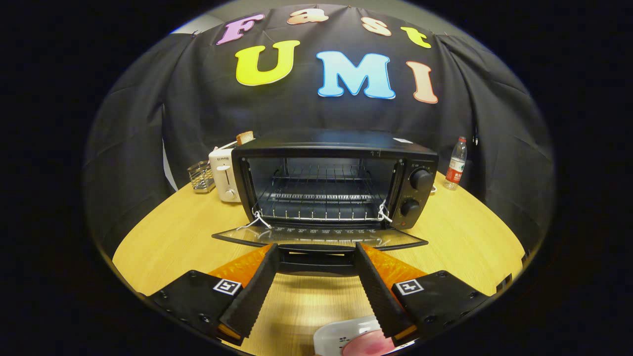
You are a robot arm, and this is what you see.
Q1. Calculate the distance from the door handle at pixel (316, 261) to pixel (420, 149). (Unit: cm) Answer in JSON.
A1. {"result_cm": 23.8}

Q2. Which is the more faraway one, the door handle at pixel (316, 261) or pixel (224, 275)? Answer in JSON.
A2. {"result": "door handle at pixel (316, 261)"}

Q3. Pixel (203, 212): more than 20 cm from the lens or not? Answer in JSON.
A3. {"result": true}

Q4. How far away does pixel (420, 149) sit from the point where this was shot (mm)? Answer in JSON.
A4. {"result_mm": 219}

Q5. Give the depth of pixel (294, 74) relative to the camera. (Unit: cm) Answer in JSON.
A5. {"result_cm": 53.5}

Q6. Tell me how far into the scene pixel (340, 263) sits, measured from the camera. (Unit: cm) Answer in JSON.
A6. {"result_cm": 13.2}

